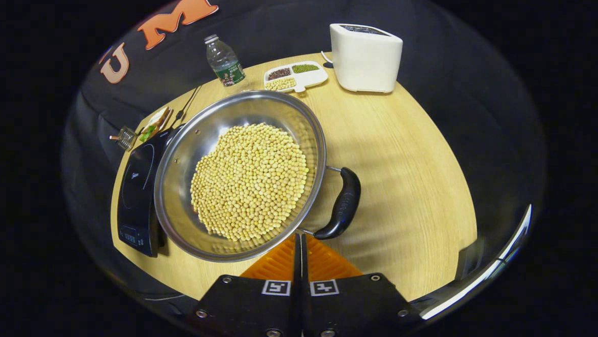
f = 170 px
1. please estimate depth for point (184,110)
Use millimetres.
It's 396 mm away.
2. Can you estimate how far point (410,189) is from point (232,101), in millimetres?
~307 mm
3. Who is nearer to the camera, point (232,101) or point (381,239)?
It's point (381,239).
